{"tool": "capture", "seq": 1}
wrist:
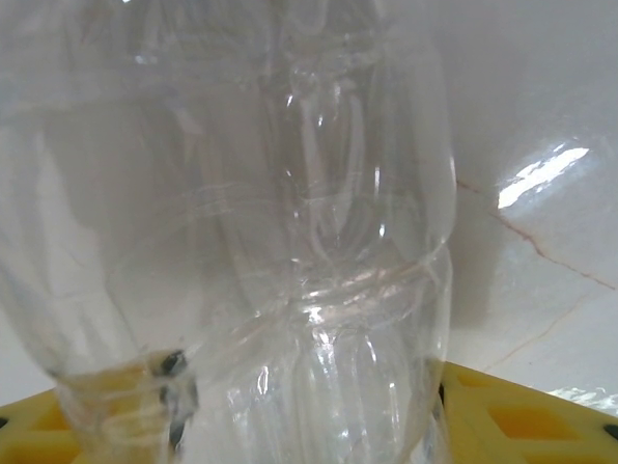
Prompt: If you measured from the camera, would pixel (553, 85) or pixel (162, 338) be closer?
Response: Pixel (553, 85)

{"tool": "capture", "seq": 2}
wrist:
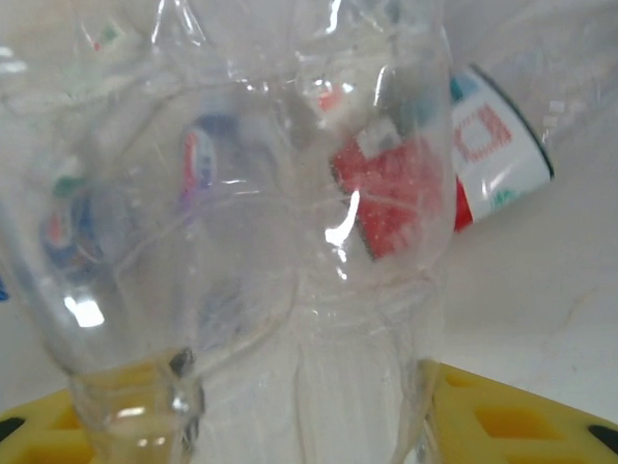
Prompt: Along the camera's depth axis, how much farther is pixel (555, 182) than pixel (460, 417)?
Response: 0.151 m

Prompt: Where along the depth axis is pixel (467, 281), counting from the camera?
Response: 0.226 m

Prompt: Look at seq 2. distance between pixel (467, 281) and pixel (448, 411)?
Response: 0.168 m

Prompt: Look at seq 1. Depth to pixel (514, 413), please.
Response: 0.072 m

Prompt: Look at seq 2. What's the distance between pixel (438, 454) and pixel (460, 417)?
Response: 0.014 m

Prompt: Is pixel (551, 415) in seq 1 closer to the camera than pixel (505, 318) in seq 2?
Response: Yes

